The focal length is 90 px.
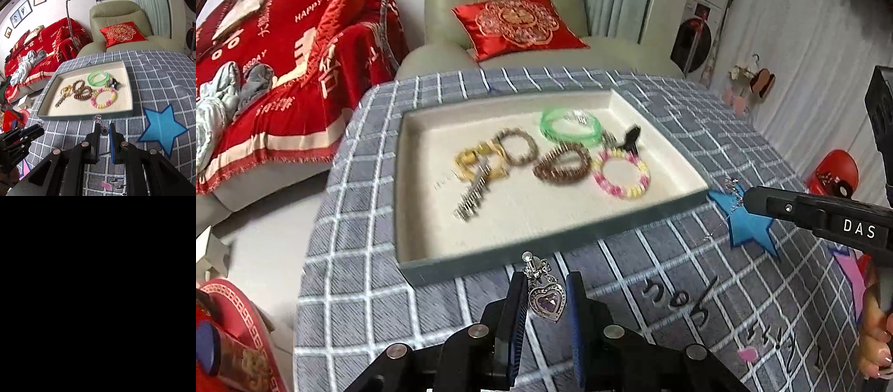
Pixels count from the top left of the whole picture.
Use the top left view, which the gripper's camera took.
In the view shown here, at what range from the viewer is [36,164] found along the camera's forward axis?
0.582ft

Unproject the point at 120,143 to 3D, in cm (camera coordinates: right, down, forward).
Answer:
(2.1, 4.3, 7.9)

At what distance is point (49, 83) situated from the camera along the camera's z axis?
416mm

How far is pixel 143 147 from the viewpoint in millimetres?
151

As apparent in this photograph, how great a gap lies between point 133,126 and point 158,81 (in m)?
0.170

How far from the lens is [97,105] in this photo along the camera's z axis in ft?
0.789

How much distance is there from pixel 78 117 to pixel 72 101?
82 mm

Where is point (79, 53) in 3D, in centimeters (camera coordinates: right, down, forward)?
(-16.7, -38.2, 73.0)

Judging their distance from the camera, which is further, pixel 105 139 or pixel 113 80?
pixel 113 80

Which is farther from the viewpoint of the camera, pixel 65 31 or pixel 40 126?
pixel 65 31

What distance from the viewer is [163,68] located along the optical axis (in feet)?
0.889

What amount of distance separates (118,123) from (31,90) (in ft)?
5.309

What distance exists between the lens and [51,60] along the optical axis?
0.975 m

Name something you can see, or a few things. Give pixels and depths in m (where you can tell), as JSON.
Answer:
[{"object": "round dark charm", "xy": [104, 131], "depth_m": 0.123}, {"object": "cream-lined tray", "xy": [84, 117], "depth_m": 0.214}, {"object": "pink-and-yellow bead bracelet", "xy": [104, 98]}, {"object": "black star clip", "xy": [114, 84], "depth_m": 0.259}, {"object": "green bangle", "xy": [98, 78]}]

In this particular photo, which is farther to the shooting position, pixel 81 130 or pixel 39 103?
pixel 39 103

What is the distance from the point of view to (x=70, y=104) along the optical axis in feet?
0.924

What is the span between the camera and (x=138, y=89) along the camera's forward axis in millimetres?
246

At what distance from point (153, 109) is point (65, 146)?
236 millimetres
